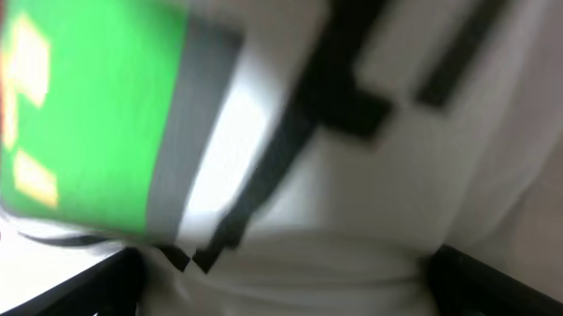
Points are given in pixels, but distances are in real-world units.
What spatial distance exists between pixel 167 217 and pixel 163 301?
25 mm

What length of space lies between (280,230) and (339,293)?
0.025 meters

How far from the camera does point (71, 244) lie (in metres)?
0.098

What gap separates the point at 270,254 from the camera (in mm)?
92

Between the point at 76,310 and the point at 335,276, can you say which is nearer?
the point at 76,310

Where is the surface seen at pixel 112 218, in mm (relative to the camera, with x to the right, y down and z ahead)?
(-52, 19, 93)

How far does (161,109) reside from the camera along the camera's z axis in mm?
94

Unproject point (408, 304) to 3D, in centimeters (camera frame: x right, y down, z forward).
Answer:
(3.8, 4.3, 8.8)

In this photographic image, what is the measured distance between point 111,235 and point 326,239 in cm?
6.6

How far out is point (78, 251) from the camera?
9.7 cm

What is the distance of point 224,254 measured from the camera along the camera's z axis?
0.305 ft

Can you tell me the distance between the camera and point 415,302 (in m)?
0.089

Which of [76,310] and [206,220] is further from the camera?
[206,220]

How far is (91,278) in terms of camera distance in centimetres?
7.3

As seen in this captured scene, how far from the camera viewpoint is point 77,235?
97 mm

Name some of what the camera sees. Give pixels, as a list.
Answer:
- green square graphic (91, 111)

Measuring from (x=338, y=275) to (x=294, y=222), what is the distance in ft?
0.067
